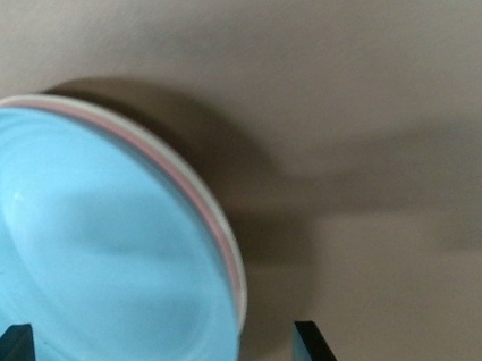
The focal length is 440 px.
**Question:** If the hand keeps moving straight where it points, how far until the fingertips are level with the light blue plate near <61, 234> (centimeters)?
**Answer:** 9.7 centimetres

**Question:** Align with the light blue plate near <61, 234>: left or right?
**Answer:** left

